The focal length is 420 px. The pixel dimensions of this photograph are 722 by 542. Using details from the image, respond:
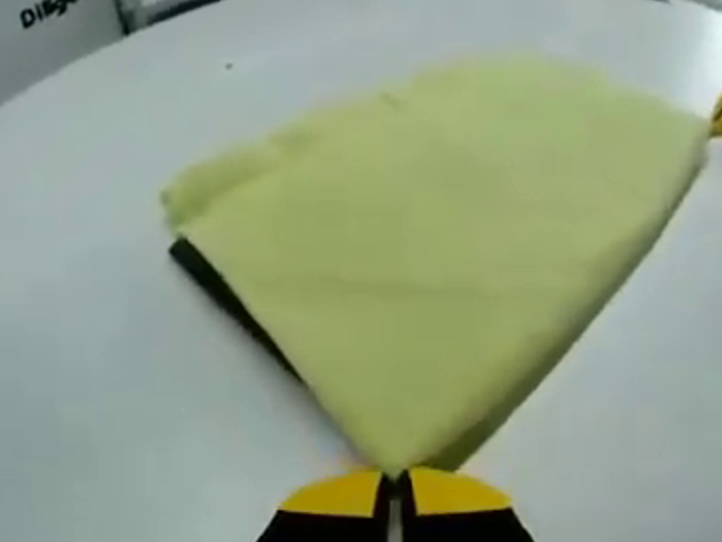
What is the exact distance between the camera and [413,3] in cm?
58.1

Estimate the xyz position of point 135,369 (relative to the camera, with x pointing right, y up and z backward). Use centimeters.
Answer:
(-10.0, -4.2, -16.5)

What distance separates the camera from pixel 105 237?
0.232m

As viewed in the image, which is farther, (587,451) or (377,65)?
(377,65)

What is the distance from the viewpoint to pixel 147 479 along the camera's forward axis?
0.429 feet

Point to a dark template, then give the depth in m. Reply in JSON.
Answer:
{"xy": [231, 309], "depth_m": 0.183}

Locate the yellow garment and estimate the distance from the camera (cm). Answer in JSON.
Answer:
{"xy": [441, 249], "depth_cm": 18.9}

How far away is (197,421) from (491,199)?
17.4cm

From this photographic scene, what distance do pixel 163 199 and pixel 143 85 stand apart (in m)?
0.309

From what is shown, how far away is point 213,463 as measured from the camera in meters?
0.135

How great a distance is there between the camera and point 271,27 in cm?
53.9

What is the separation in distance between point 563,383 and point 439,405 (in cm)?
4.9

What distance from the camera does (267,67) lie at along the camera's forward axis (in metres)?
0.403

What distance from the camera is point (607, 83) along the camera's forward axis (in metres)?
0.318

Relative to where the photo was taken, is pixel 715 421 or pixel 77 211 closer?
pixel 715 421

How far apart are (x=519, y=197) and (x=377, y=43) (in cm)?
30.9

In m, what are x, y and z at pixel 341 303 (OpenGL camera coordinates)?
(-0.008, -0.013, -0.173)

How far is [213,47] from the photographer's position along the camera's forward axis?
0.505 m

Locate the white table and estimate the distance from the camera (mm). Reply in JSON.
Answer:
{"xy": [41, 399], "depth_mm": 156}

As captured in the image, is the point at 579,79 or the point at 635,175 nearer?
the point at 635,175
